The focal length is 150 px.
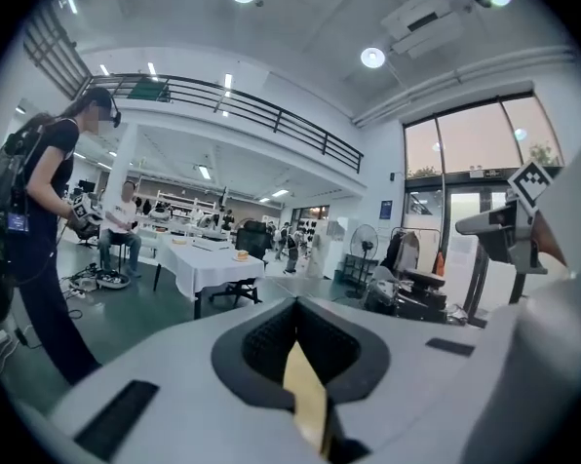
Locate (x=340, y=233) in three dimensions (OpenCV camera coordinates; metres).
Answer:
(1.356, 0.044, 3.844)

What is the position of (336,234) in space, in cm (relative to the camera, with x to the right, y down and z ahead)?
(127.7, 7.2, 394.3)

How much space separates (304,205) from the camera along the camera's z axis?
5.641 meters

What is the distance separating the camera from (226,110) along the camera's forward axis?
220.7 centimetres

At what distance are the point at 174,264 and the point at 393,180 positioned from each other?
4.147 metres

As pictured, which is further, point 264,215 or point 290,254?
point 264,215

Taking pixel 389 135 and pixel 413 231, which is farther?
pixel 389 135

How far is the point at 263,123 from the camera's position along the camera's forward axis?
2569 millimetres

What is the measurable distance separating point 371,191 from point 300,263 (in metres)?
3.239

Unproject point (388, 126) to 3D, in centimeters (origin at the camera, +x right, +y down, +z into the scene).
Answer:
(270.1, -291.6, 303.2)

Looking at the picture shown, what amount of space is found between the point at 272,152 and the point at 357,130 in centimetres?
325.8

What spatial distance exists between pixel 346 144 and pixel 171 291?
15.871 feet

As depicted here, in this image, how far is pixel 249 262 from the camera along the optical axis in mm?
1173

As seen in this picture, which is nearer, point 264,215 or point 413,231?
point 413,231

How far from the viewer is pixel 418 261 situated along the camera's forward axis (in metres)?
2.354

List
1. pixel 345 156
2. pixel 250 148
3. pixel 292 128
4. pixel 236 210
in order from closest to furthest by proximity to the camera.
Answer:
1. pixel 250 148
2. pixel 292 128
3. pixel 345 156
4. pixel 236 210

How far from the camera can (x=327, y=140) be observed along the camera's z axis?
3240mm

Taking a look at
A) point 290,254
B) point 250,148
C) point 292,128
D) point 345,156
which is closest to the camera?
point 250,148

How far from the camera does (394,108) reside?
8.444 feet

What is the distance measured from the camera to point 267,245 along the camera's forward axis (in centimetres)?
206.2

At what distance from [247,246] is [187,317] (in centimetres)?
115.5

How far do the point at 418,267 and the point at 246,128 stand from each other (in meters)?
4.234

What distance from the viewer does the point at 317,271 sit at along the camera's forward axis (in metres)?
4.223
